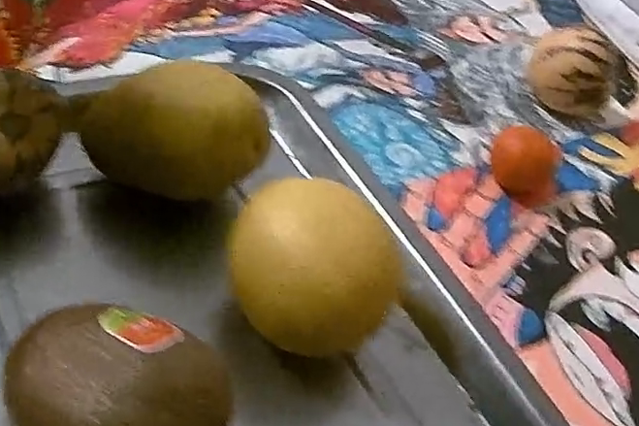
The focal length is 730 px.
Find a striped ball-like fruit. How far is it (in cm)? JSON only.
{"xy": [570, 70], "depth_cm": 37.1}
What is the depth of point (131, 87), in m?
0.259
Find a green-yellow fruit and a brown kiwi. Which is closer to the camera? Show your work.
Green-yellow fruit: at (177, 131), depth: about 25.3 cm
Brown kiwi: at (118, 385), depth: about 17.7 cm
Comparison: 17.7 < 25.3
Closer to the camera: brown kiwi
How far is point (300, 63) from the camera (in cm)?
36.4
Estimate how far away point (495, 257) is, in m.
0.314
